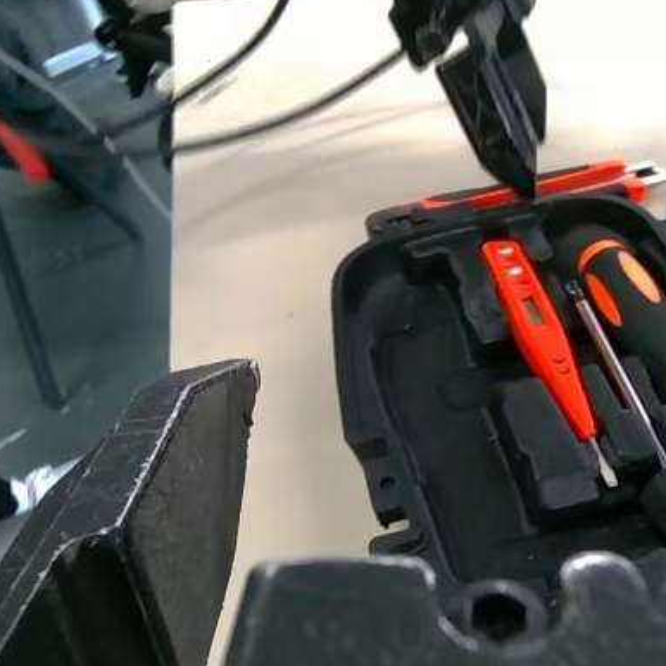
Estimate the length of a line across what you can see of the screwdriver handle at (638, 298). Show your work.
Actual span ≈ 2.4 cm
Edges: (605, 323), (657, 286)
Apparent span = √((657 - 605)² + (323 - 286)²) = 64 px
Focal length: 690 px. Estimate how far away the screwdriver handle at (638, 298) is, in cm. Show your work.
Depth = focal length × actual span / apparent span = 690 × 2.4 / 64 = 25.9 cm
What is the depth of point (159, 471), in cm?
6.5
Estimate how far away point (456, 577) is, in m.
0.209
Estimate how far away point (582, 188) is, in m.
0.340
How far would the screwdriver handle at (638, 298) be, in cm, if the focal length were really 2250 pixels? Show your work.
Depth = focal length × actual span / apparent span = 2250 × 2.4 / 64 = 84.4 cm
